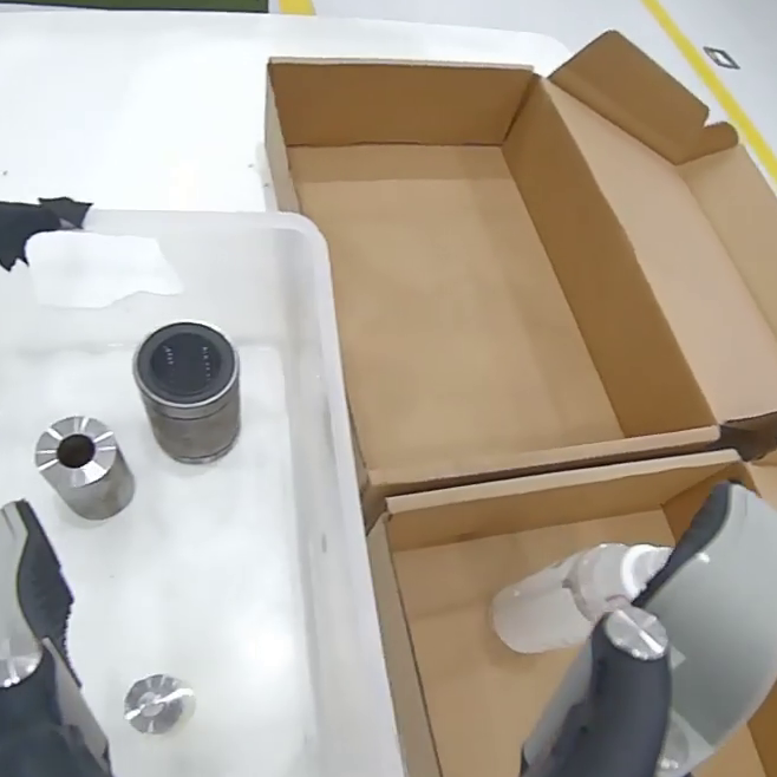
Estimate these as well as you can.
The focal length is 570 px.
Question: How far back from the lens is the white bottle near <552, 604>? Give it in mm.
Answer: 256 mm

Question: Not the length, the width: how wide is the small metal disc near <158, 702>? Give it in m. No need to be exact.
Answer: 0.03 m

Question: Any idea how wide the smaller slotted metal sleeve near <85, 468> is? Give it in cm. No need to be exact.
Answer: 4 cm

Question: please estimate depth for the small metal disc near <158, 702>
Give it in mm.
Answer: 235 mm

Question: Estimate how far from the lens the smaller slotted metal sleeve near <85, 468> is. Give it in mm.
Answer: 269 mm

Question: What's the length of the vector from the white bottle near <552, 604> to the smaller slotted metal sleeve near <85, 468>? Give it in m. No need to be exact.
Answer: 0.23 m

